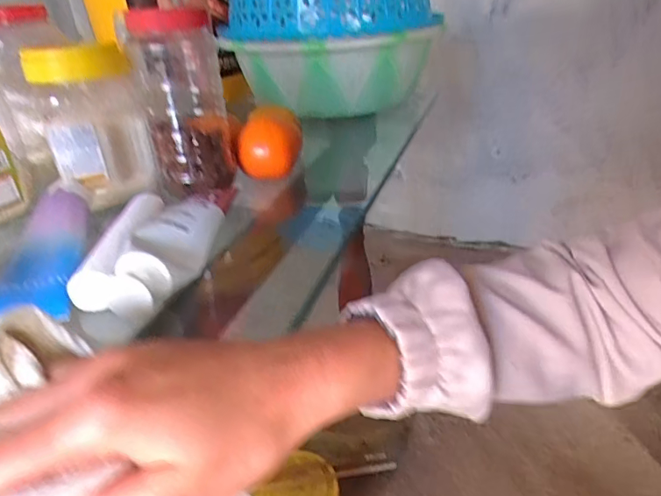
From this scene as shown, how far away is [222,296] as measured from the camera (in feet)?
2.185

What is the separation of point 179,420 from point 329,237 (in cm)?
57.6

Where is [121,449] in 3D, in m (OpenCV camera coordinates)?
(-0.080, 0.077, 0.187)

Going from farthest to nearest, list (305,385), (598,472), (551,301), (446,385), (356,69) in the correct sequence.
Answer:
(598,472), (356,69), (551,301), (446,385), (305,385)

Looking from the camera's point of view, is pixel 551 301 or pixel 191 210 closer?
pixel 551 301

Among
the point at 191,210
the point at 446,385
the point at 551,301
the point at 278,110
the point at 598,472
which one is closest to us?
the point at 446,385

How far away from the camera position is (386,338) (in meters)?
0.247

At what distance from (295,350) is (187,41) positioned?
34.4 centimetres

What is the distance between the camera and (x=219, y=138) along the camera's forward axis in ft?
1.540

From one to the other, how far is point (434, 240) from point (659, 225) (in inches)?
56.79

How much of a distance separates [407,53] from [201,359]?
0.700 metres

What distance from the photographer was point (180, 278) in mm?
335

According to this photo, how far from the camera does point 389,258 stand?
1585 mm

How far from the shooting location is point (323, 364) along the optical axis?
0.740 ft

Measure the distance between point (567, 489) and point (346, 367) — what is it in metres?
0.835

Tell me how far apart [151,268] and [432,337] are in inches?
7.18

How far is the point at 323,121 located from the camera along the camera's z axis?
740 mm

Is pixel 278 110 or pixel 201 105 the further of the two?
pixel 278 110

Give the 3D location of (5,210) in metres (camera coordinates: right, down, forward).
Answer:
(-0.307, -0.035, 0.463)

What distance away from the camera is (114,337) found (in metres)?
0.337

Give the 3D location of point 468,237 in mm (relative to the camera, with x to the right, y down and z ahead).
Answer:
(556, -44, 1967)

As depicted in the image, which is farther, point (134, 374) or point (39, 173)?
point (39, 173)

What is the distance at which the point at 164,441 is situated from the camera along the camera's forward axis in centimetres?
18.6
